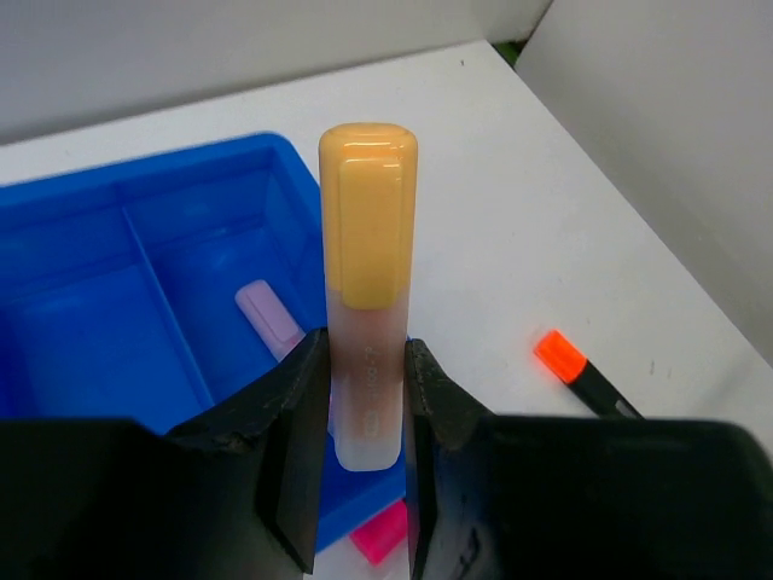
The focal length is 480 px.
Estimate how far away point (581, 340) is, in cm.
37.4
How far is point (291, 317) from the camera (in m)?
0.29
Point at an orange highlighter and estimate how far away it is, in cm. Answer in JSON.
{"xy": [368, 160], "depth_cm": 10.6}
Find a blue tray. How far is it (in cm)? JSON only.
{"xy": [127, 259], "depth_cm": 27.7}
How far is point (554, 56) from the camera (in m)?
0.53
